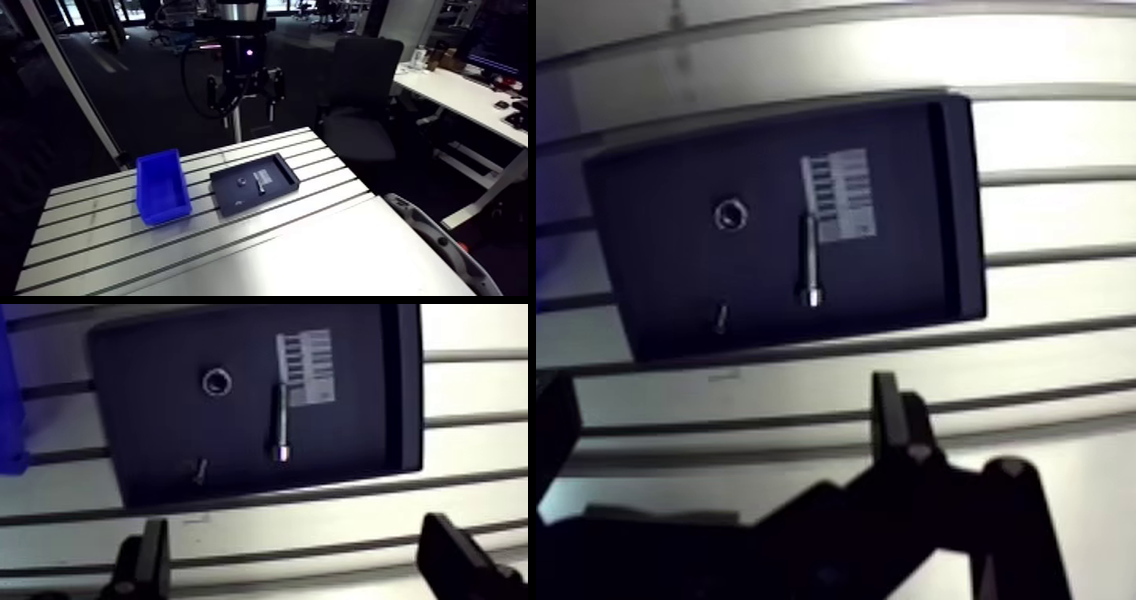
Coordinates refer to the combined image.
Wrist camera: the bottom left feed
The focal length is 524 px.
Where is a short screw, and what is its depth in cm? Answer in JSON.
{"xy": [200, 470], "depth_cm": 36.2}
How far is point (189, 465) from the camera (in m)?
0.365
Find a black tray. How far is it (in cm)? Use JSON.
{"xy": [367, 413], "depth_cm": 34.9}
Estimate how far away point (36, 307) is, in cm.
32.7
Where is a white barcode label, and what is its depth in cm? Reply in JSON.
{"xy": [305, 349], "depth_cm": 33.2}
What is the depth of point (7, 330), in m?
0.338
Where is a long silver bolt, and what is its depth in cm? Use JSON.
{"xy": [280, 427], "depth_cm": 34.4}
